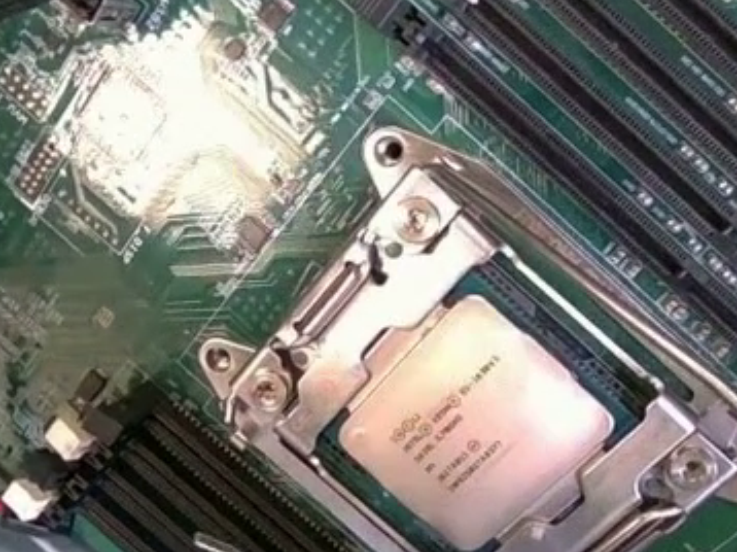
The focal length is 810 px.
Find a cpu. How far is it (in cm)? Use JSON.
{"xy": [482, 423], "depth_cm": 15.3}
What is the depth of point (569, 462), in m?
0.151
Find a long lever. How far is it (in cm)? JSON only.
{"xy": [703, 377], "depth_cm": 14.6}
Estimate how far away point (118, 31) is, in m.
0.154
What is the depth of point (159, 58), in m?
0.154
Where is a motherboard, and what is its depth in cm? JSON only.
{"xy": [85, 355], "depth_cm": 17.9}
